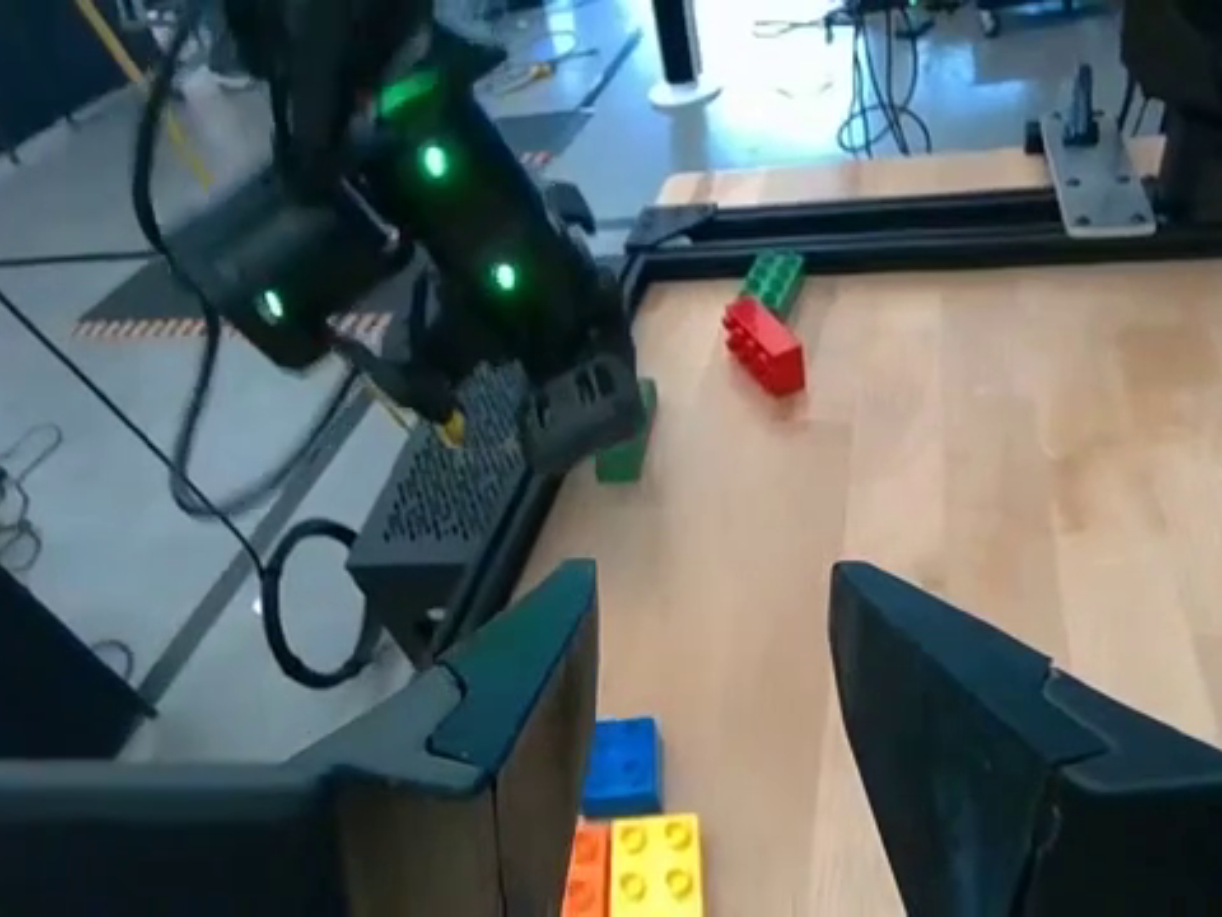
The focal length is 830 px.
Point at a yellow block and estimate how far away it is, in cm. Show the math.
Pixel: (655, 867)
Edge pixels: (612, 866), (701, 866)
Size in pixels = 701 − 612 = 89 px
Actual size ≈ 3.1 cm
Distance = focal length × actual size / size in pixels = 830 × 3.1 / 89 = 28.9 cm
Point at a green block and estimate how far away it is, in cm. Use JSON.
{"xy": [775, 281], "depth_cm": 54.2}
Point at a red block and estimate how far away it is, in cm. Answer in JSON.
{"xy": [765, 345], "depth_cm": 47.3}
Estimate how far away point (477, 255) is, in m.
0.346
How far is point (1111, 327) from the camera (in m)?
0.473
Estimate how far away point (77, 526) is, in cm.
197.3
